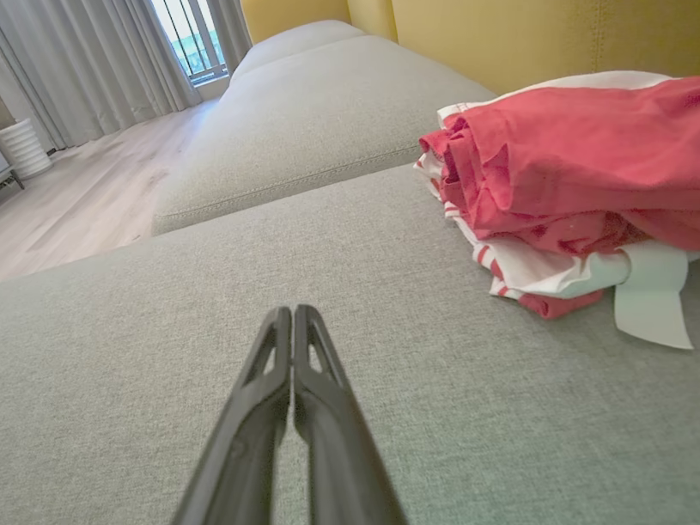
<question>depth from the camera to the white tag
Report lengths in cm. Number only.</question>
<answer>20.1</answer>
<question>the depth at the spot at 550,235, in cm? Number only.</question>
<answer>19.8</answer>
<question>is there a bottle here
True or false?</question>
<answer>False.</answer>
